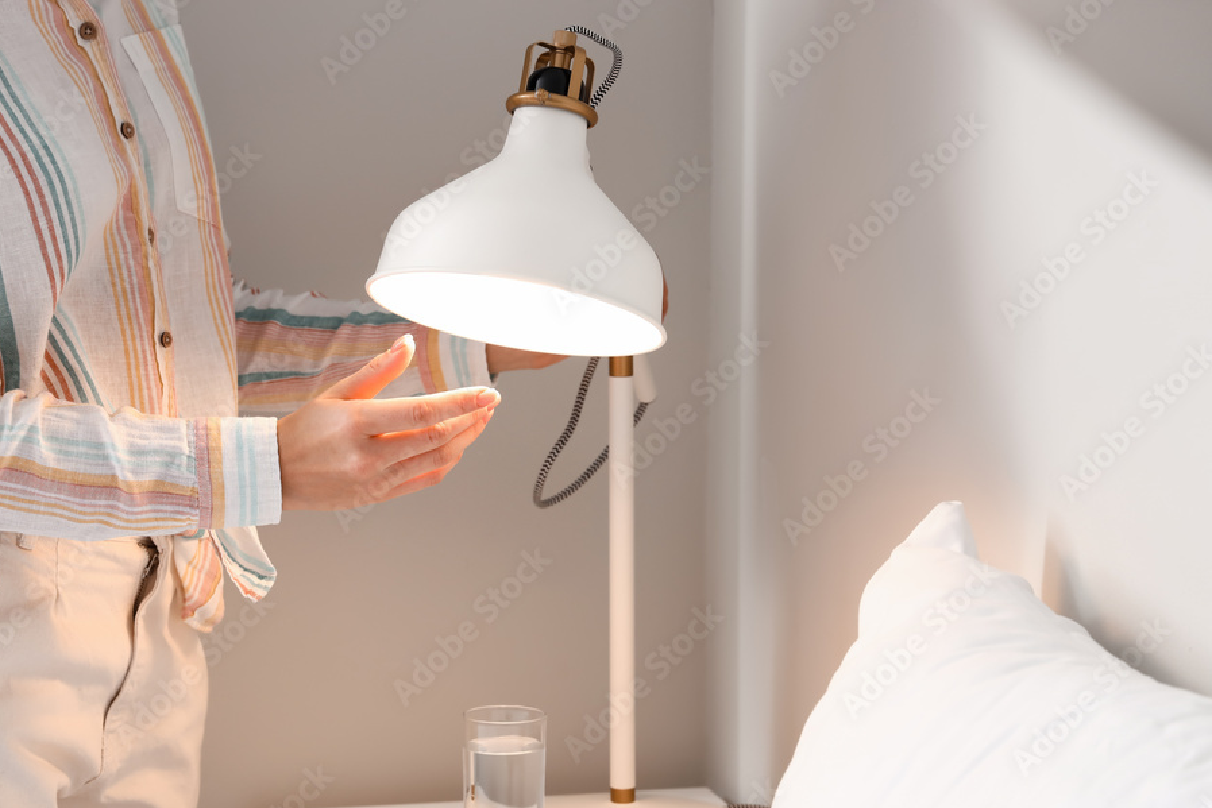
The real-world width of the white lampshade @ (527, 252) is close to 0.152 m.
The real-world width of the shirt cuff @ (238, 472) is close to 0.067 m.
The camera is separated from the shirt cuff @ (238, 472) by 0.965 m.
